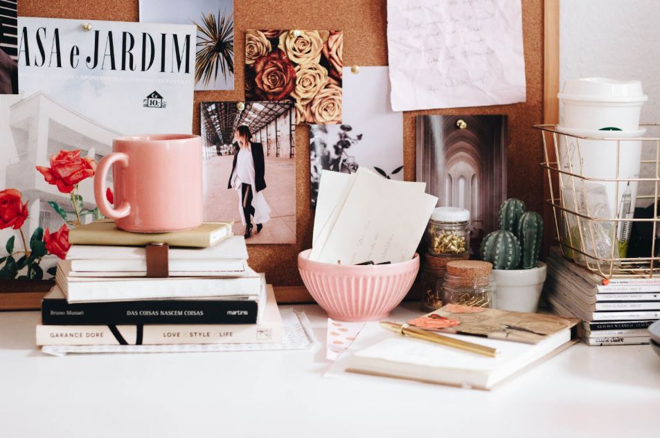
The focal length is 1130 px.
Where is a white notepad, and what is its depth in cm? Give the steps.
Position in the image: (442, 358)
Edge pixels: (339, 360), (571, 343)
Size in pixels = √((571 - 339)² + (360 - 343)²) = 233 px
Real size ≈ 20.3 cm
Depth = focal length × real size / size in pixels = 1130 × 20.3 / 233 = 98.5 cm
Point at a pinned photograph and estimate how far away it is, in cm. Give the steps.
Position in the image: (250, 168)
Edge pixels: (240, 103), (262, 243)
Size in pixels = √((262 - 240)² + (243 - 103)²) = 142 px
Real size ≈ 14.8 cm
Depth = focal length × real size / size in pixels = 1130 × 14.8 / 142 = 117.8 cm
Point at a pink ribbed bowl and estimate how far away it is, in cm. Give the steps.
Position in the image: (357, 286)
Edge pixels: (305, 285), (408, 289)
Size in pixels = √((408 - 305)² + (289 - 285)²) = 103 px
Real size ≈ 10.2 cm
Depth = focal length × real size / size in pixels = 1130 × 10.2 / 103 = 111.9 cm
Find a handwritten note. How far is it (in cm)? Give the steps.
Position in the image: (372, 221)
Edge pixels: (315, 240), (437, 198)
Size in pixels = √((437 - 315)² + (240 - 198)²) = 129 px
Real size ≈ 13.2 cm
Depth = focal length × real size / size in pixels = 1130 × 13.2 / 129 = 115.6 cm
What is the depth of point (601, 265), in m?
1.110
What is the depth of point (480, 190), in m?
1.210
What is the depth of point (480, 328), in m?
1.028
